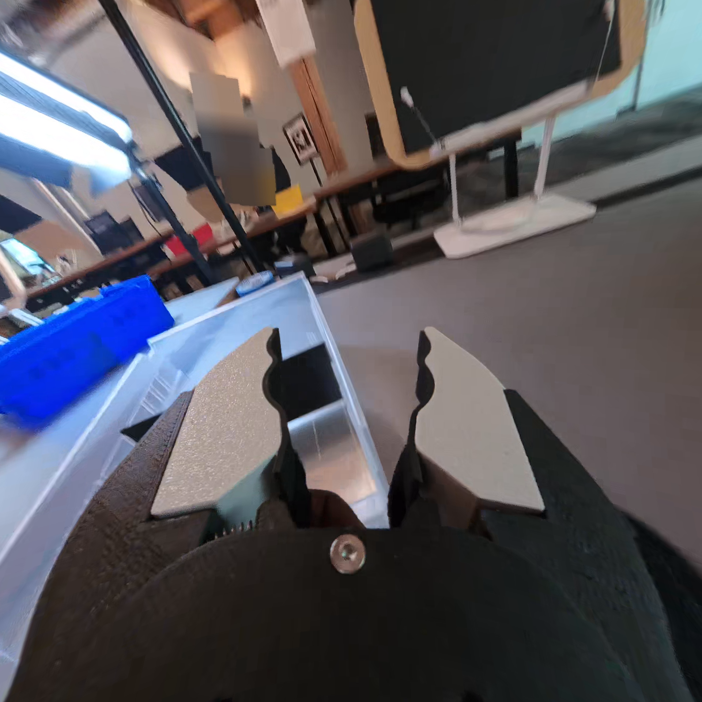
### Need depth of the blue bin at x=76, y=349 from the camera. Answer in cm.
The blue bin at x=76, y=349 sits 49cm from the camera.

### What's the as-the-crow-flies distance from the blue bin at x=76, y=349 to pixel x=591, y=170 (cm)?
The 3D distance between the blue bin at x=76, y=349 and pixel x=591, y=170 comes to 359cm.

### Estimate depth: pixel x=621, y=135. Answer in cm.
In camera coordinates, pixel x=621, y=135 has a depth of 298cm.

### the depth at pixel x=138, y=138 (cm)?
From the viewpoint of this photo, pixel x=138, y=138 is 399cm away.

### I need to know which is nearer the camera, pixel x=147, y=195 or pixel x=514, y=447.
Between pixel x=147, y=195 and pixel x=514, y=447, the lens is nearest to pixel x=514, y=447.

